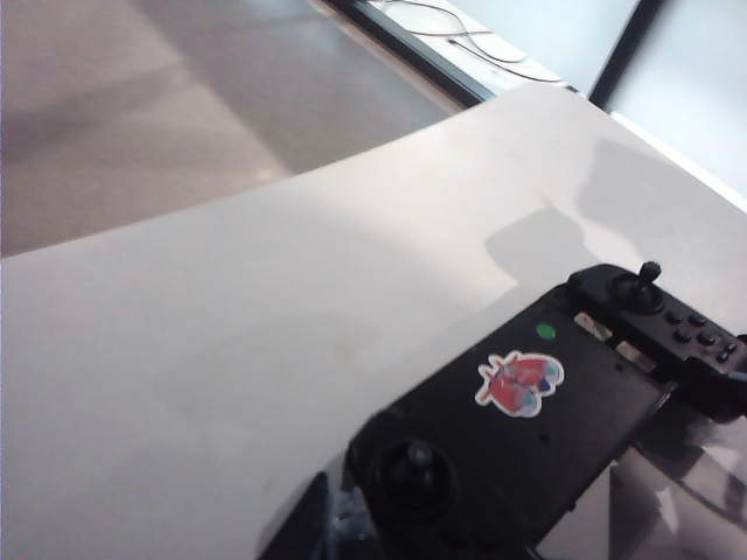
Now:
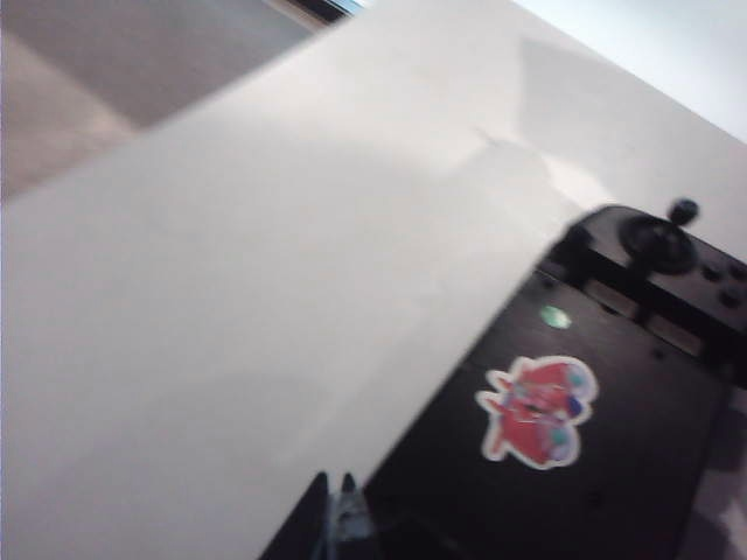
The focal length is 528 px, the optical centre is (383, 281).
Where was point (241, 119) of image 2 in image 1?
[381, 170]
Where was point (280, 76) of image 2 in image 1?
[412, 147]
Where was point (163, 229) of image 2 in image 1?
[326, 225]
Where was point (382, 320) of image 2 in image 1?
[445, 299]
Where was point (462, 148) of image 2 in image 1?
[529, 208]
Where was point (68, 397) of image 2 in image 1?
[265, 297]
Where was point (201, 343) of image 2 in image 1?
[336, 288]
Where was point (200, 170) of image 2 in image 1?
[351, 196]
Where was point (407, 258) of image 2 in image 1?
[471, 268]
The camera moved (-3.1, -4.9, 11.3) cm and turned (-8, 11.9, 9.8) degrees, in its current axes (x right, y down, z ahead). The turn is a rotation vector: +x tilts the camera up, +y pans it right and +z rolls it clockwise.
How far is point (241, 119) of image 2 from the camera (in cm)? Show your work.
Match in image 1: (381, 170)
Lens distortion: small
Without the rotation = (381, 170) rotated by (8, -11.9, -9.8) degrees = (241, 98)
Disparity in y = 98 - 119 = -21 px
Pixels from centre = 98 - 281 = -183 px
Depth = (focal length * move down - pixels from centre * move ahead) / disparity = (528 * (-4.9) - (-183) * 11.3) / (-21) = (-2587.2 - (-2067.9)) / (-21) = -519.3 / (-21) = 24.7 cm
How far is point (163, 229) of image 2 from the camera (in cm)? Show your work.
Match in image 1: (326, 225)
Lens distortion: small
Without the rotation = (326, 225) rotated by (8, -11.9, -9.8) degrees = (192, 166)
Disparity in y = 166 - 229 = -63 px
Pixels from centre = 166 - 281 = -115 px
Depth = (focal length * move down - pixels from centre * move ahead) / disparity = (528 * (-4.9) - (-115) * 11.3) / (-63) = (-2587.2 - (-1299.5)) / (-63) = -1287.7 / (-63) = 20.4 cm
